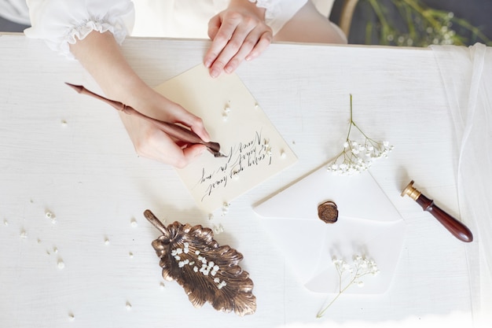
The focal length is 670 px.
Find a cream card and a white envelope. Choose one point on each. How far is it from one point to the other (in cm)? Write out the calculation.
Cream card: at (231, 134), depth: about 74.5 cm
White envelope: at (339, 237), depth: about 73.4 cm
Offset in the image plane: about 16.4 cm
Depth offset = 74.5 - 73.4 = 1.1 cm
Straight-line distance = sqrt(offset in the image plane^2 + depth offset^2) = sqrt(16.4^2 + 1.1^2) = 16.4 cm
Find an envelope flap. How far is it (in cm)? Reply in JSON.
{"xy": [332, 189], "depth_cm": 74.2}
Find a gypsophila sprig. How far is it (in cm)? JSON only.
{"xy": [357, 152], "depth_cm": 74.4}
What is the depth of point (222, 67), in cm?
75.1
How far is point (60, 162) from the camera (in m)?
0.732
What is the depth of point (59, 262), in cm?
71.5
